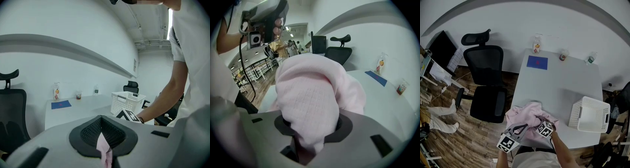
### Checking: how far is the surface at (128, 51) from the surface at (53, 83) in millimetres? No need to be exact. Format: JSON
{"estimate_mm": 2099}

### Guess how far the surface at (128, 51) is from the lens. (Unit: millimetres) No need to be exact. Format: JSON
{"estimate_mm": 1701}

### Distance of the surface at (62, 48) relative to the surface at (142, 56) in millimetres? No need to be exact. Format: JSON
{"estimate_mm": 3474}

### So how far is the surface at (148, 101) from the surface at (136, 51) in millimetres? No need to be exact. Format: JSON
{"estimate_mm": 2522}

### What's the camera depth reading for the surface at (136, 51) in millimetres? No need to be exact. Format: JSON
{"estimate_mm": 2507}

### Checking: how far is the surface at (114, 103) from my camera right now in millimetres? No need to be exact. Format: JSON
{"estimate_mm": 519}

